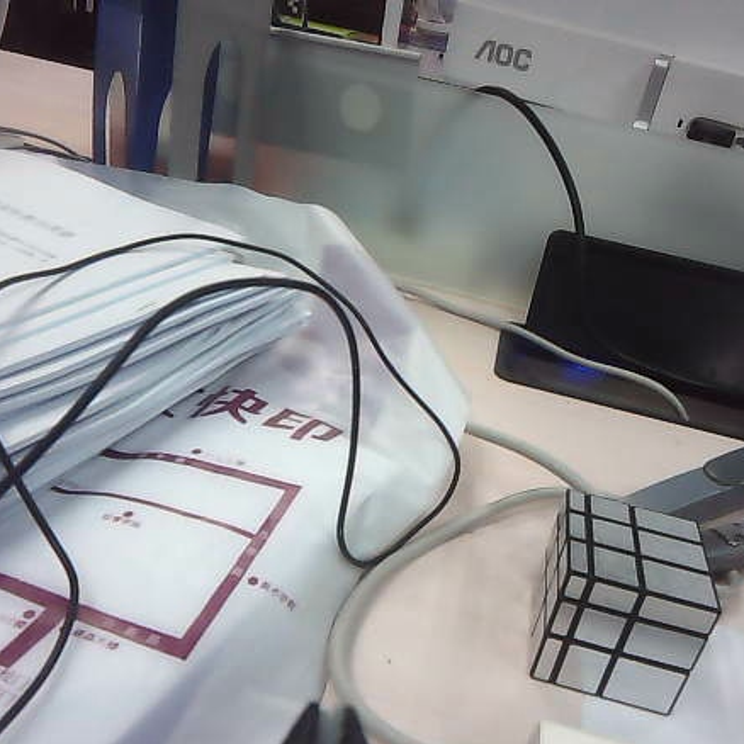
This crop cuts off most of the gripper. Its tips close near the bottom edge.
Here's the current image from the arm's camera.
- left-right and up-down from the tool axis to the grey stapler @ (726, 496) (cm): right: 16.1, down: 13.8
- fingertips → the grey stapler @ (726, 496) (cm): 32.3
